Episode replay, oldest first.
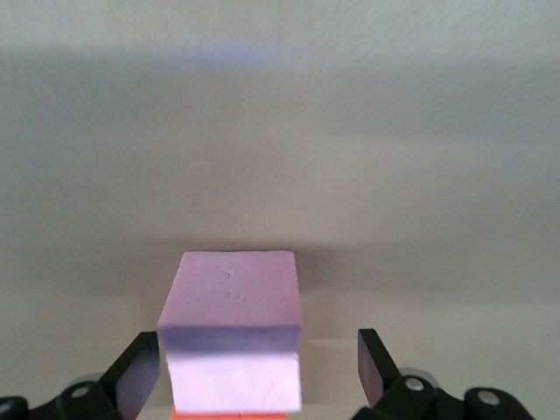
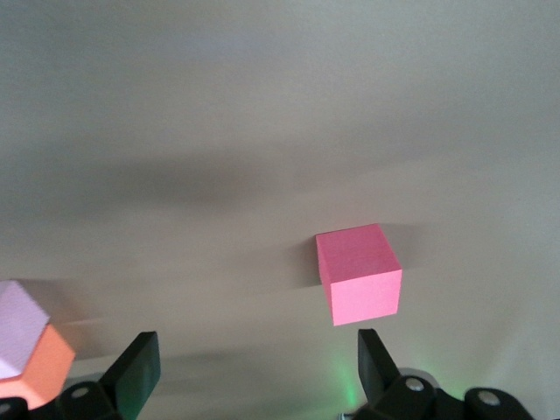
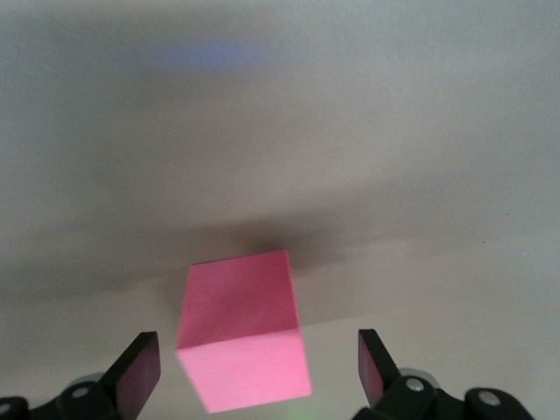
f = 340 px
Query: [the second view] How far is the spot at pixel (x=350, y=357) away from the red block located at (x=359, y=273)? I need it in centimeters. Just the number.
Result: 23.8
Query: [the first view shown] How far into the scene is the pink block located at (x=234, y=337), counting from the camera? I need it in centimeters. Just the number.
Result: 13.9
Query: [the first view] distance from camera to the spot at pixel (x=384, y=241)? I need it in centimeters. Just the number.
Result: 19.5
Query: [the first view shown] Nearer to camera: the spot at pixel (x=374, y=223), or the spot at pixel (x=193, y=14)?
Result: spot at pixel (x=193, y=14)
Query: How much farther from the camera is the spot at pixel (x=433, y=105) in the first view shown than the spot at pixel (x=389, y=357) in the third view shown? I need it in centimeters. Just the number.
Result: 3.9
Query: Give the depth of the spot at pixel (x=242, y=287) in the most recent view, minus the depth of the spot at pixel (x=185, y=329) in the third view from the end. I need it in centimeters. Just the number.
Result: 4.9
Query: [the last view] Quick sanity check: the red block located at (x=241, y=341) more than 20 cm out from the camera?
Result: no
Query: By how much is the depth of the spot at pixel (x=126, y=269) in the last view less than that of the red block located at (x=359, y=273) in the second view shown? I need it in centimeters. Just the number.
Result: 7.3
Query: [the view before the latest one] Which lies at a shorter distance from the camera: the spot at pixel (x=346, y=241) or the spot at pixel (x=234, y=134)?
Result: spot at pixel (x=234, y=134)
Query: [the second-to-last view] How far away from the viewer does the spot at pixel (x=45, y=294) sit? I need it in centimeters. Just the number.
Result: 32.1
